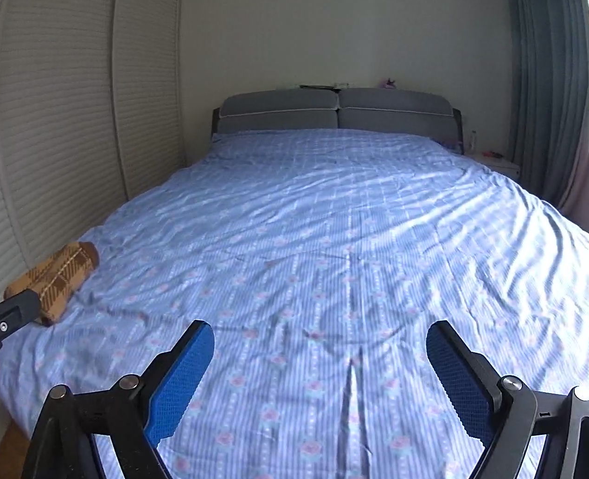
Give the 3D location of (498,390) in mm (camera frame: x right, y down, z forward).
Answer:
(58, 44, 58)

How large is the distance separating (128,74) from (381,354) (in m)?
2.14

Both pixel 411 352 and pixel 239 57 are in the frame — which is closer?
pixel 411 352

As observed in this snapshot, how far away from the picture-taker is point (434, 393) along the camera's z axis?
302mm

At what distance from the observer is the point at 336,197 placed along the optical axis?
85.2 centimetres

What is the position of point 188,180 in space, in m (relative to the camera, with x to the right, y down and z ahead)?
(-0.474, -0.260, 1.196)

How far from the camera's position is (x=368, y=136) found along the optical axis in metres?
1.66

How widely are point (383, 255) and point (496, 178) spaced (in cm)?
101.0

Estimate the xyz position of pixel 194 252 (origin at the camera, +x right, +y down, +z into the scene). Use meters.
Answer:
(-0.228, 0.028, 0.623)

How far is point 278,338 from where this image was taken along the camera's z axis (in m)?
0.41

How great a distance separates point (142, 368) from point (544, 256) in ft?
2.82

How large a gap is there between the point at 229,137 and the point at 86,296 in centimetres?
159.4

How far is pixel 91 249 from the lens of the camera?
586 millimetres

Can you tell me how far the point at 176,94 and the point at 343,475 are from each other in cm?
271.7

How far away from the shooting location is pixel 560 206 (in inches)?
48.81

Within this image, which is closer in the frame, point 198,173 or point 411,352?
point 411,352

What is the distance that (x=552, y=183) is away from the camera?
4.333ft

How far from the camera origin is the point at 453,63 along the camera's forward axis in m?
1.78

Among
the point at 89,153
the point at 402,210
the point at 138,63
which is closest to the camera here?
the point at 402,210

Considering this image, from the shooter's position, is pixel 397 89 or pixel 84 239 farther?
pixel 397 89

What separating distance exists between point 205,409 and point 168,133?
2.36 meters

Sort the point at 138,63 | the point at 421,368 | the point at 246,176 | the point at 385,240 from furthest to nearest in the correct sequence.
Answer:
the point at 138,63 > the point at 246,176 > the point at 385,240 > the point at 421,368

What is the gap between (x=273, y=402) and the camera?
1.051 feet
